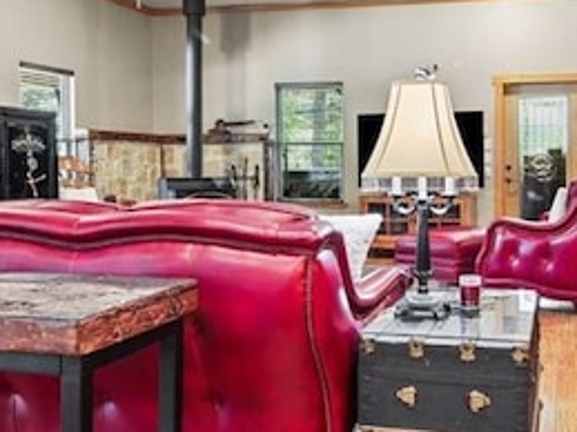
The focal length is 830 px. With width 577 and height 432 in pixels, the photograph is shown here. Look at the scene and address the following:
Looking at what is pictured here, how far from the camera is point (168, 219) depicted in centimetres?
232

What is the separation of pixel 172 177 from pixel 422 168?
691cm

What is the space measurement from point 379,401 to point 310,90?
7.32 m

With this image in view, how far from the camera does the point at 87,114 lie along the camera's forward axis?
28.5 feet

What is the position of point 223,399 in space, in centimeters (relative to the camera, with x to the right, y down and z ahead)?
(-18, 52, 237)

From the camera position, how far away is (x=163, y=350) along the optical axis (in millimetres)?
1964

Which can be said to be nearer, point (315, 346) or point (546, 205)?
point (315, 346)

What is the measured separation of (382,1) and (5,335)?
801 cm

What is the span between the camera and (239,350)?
2.28 m

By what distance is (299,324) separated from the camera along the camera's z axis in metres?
2.23

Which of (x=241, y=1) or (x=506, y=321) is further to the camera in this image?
(x=241, y=1)

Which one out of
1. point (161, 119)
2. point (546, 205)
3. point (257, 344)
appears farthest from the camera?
point (161, 119)

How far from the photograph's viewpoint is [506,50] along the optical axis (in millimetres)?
8649

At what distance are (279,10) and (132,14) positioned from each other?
1.64 m

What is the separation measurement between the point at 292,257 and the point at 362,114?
7.10 m

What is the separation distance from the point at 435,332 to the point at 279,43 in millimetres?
7465

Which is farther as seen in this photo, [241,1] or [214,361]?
[241,1]

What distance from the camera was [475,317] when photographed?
2.59 meters

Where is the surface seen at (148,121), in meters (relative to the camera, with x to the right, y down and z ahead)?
(-1.59, -1.09, 9.85)

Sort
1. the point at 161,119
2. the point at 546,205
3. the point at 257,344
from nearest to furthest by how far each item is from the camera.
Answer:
the point at 257,344 < the point at 546,205 < the point at 161,119

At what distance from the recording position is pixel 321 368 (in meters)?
2.29

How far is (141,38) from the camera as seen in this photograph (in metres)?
9.75

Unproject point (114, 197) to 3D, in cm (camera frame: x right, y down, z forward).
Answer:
(-175, -19, 870)
